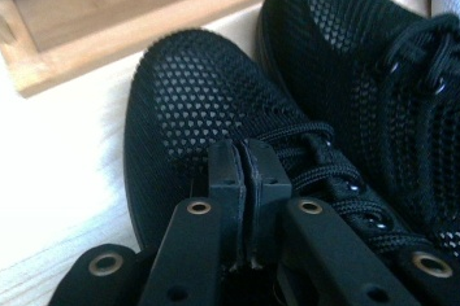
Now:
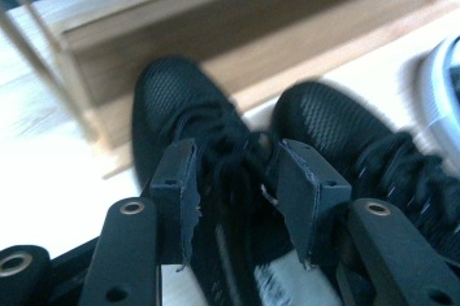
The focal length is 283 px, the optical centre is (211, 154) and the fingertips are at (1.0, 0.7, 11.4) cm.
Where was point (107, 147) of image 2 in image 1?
[27, 51]
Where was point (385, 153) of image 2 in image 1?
[425, 41]
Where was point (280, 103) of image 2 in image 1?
[268, 5]
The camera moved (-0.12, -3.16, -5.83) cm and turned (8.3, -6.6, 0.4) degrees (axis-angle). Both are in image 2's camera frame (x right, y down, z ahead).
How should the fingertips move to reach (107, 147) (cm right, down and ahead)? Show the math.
Match in image 1: (27, 51)
Lens distortion: small
Corrected for the turn = (27, 51) rotated by (-8.3, 6.6, -0.4) degrees = (76, 101)
Disparity in y = 101 − 147 = -46 px
Pixels from centre = 101 − 154 = -53 px
Depth = (focal length × move down − pixels from centre × move ahead) / disparity = (283 × (-3.16) − (-53) × (-5.83)) / (-46) = (-894.28 − 308.99) / (-46) = -1203.27 / (-46) = 26.2 cm
Right of the camera = (x − centre x) × depth / focal length = (107 − 211) × 26.2 / 283 = -9.6 cm
Down from the camera = (y − centre y) × depth / focal length = (147 − 154) × 26.2 / 283 = -0.6 cm
From the fingertips = (right, down, depth) − fingertips = (-9.6, -0.6, 26.2) − (1.0, 0.7, 11.4) = (-10.6, -1.3, 14.8) cm
Between the fingers? no
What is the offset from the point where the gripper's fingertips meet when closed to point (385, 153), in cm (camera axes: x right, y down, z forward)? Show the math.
Match in image 1: (425, 41)
Lens distortion: small
Corrected for the turn = (425, 41) rotated by (-8.3, 6.6, -0.4) degrees = (468, 76)
Disparity in x = 468 − 385 = 83 px
Pixels from centre = 468 − 211 = 257 px
Depth = (focal length × move right − pixels from centre × move ahead) / disparity = (283 × (-0.12) − 257 × (-5.83)) / 83 = (-33.96 − (-1498.31)) / 83 = 1464.35 / 83 = 17.6 cm
Right of the camera = (x − centre x) × depth / focal length = (385 − 211) × 17.6 / 283 = 10.8 cm
Down from the camera = (y − centre y) × depth / focal length = (153 − 154) × 17.6 / 283 = -0.1 cm
From the fingertips = (right, down, depth) − fingertips = (10.8, -0.1, 17.6) − (1.0, 0.7, 11.4) = (9.8, -0.8, 6.2) cm
Between the fingers? no
